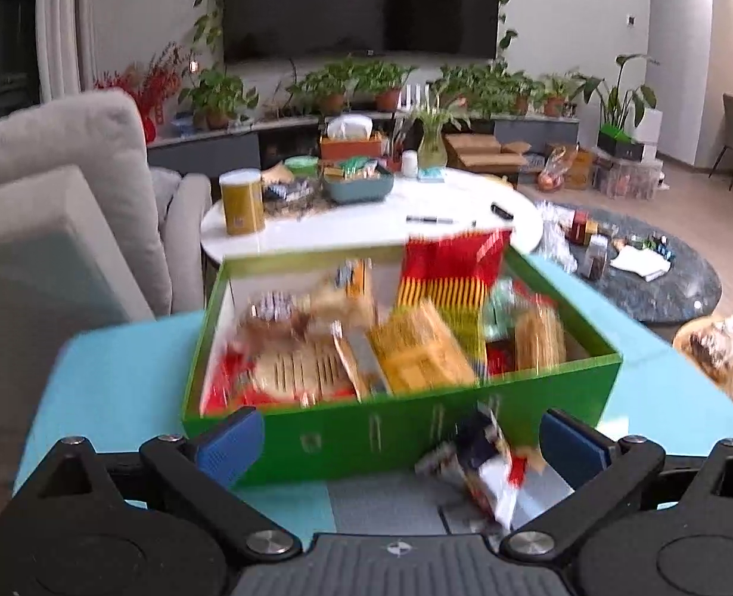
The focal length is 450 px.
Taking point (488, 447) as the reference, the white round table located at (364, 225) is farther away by 26 inches.
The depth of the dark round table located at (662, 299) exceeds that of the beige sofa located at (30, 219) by 18 inches.
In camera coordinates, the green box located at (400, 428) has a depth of 10 inches.
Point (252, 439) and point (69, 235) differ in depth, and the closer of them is point (252, 439).
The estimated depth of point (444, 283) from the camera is 12 inches.
